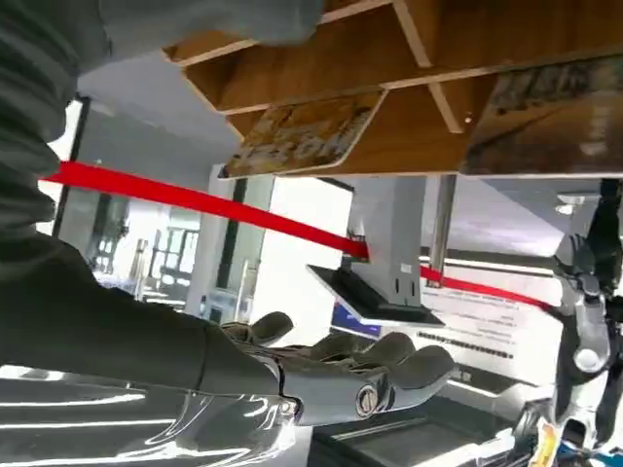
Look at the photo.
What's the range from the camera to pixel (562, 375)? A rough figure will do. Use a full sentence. The distance between the lens and pixel (562, 375) is 1.6m.
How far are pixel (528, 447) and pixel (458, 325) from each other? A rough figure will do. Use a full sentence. The vector from pixel (528, 447) to pixel (458, 325) has a length of 3.3m.
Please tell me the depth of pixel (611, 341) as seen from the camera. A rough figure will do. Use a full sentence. From the viewpoint of this photo, pixel (611, 341) is 1.5m away.
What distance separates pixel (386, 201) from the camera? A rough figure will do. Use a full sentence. Pixel (386, 201) sits 1.4m from the camera.
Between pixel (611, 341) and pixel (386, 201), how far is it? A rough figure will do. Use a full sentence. The straight-line distance between pixel (386, 201) and pixel (611, 341) is 1.1m.
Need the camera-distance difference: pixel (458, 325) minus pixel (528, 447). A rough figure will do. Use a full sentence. From the viewpoint, pixel (458, 325) is farther than pixel (528, 447) by approximately 3.2m.
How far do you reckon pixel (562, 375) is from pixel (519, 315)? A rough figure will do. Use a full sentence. Pixel (519, 315) lies at a distance from pixel (562, 375) of about 6.1m.
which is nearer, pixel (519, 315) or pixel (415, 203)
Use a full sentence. Of pixel (519, 315) and pixel (415, 203), the lower depth value goes to pixel (415, 203).
